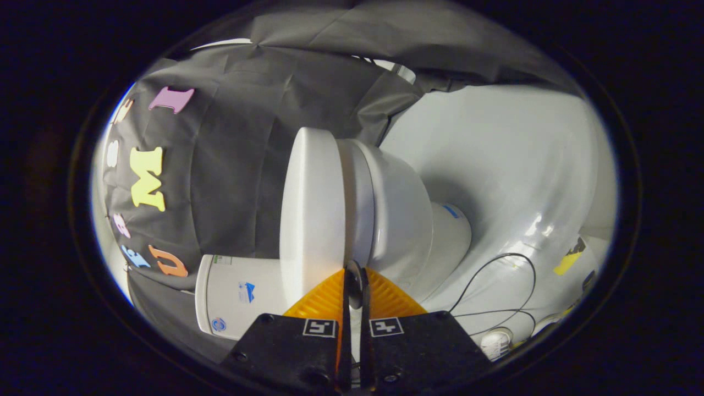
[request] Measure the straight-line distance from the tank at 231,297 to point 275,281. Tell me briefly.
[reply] Estimated: 0.16 metres.
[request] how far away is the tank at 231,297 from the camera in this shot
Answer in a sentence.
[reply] It's 0.33 metres away.
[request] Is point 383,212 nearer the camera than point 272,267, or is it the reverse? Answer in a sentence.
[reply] It's point 383,212.
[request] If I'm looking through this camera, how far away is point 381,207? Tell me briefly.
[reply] About 0.16 metres from the camera.
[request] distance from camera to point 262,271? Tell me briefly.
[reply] Roughly 0.45 metres.
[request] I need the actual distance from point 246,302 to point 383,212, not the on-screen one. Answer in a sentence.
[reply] It's about 0.49 metres.
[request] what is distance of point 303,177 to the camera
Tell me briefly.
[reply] Looks like 0.14 metres.
